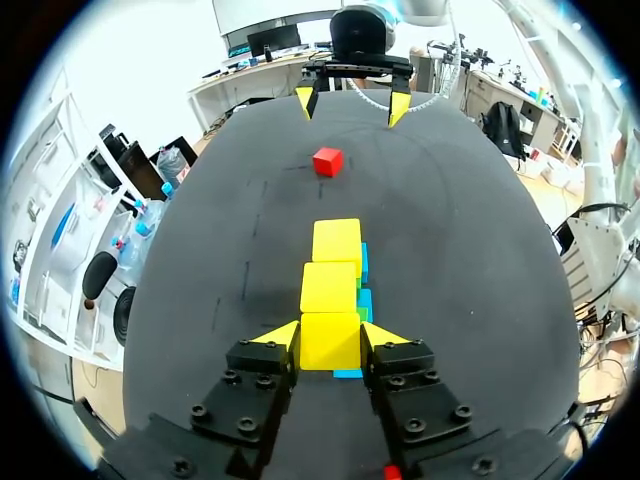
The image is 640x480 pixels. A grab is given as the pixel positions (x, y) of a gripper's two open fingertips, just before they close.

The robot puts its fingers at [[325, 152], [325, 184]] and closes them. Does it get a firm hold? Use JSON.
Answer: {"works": true}

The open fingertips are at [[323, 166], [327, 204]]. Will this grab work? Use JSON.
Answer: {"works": false, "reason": "finger_hits_object"}

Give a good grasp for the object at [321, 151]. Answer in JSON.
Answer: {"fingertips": [[303, 164], [350, 175]]}

